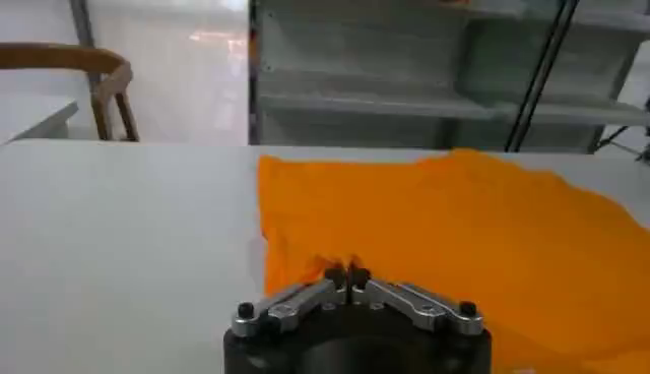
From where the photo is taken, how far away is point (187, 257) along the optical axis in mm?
327

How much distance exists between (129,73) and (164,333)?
1234 millimetres

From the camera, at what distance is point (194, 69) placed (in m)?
1.54

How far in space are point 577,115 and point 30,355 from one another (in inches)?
67.07

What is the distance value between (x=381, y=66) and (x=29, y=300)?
1441mm

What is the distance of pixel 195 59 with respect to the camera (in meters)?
1.52

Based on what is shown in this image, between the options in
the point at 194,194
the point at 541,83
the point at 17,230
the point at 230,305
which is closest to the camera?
the point at 230,305

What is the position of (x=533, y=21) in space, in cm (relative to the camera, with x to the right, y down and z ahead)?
(70.0, -57.1, 112.1)

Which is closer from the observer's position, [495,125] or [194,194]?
[194,194]

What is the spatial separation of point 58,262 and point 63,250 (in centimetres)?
1.7

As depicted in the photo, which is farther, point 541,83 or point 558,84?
point 558,84

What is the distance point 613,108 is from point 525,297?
5.625 ft

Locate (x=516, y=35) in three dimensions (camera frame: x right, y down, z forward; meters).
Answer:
(0.683, -0.560, 1.193)

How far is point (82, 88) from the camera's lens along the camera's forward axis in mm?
1504

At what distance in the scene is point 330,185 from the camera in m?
0.48

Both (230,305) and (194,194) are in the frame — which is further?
(194,194)

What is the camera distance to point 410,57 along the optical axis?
147.2 cm

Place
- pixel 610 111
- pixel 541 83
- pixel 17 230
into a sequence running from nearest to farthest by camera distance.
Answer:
pixel 17 230
pixel 541 83
pixel 610 111

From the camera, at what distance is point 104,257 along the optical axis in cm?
31.3

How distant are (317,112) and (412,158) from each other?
0.94 m

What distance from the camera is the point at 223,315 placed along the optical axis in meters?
0.27

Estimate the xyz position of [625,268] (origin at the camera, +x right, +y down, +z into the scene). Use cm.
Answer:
(34.7, 9.0, 38.6)

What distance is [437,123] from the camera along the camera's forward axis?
63.52 inches
